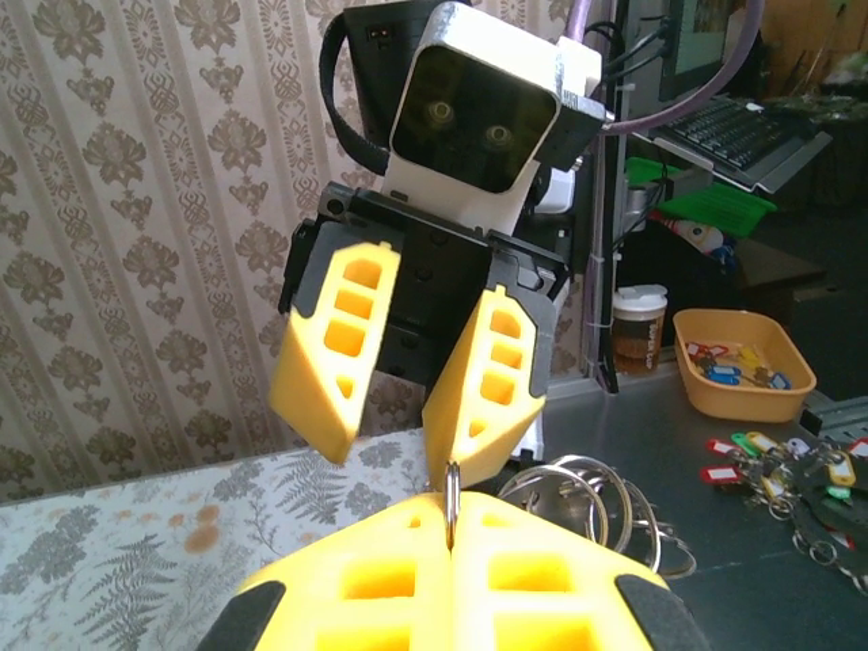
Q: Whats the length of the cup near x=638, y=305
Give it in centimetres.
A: 14.6 cm
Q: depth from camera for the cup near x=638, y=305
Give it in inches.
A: 32.6 in
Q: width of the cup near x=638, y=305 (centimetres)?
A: 7.8 cm
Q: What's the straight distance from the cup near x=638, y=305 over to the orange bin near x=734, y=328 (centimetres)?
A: 22.0 cm
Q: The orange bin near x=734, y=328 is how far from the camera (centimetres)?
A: 91.1 cm
